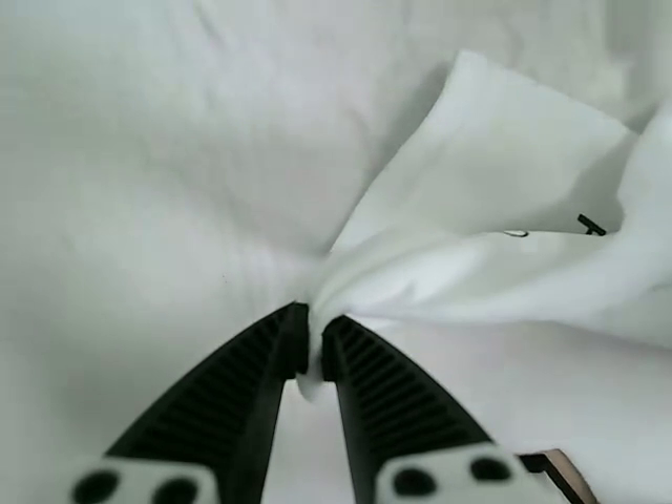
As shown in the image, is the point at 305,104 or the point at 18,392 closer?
the point at 305,104

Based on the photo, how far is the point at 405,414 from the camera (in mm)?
93

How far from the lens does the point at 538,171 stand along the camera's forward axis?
7.70 inches

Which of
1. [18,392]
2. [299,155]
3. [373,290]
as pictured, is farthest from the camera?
[18,392]

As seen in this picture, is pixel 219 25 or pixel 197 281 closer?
pixel 219 25

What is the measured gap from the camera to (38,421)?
247 mm

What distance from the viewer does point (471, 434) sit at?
0.282ft

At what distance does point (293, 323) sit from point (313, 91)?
100 millimetres

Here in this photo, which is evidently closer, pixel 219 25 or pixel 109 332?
pixel 219 25

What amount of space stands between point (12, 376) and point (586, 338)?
27.9 centimetres

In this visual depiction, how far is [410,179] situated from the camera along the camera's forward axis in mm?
192

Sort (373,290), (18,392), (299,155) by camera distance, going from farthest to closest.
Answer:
1. (18,392)
2. (299,155)
3. (373,290)

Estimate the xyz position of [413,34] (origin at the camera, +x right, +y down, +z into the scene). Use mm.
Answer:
(29, -80, 176)

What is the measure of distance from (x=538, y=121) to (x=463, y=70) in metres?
0.04

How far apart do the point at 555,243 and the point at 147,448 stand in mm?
153

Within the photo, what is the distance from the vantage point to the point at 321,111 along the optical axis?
0.19 meters

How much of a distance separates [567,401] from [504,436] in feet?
0.12

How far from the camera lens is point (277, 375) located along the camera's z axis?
11.4 cm

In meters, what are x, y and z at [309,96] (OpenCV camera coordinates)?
(-0.010, -0.060, 0.185)

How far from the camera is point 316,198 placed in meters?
0.20

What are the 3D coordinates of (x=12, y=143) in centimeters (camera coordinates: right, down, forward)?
(-13.2, -4.4, 19.4)

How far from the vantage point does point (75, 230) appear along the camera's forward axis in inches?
8.15

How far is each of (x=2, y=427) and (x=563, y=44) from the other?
31.9 centimetres
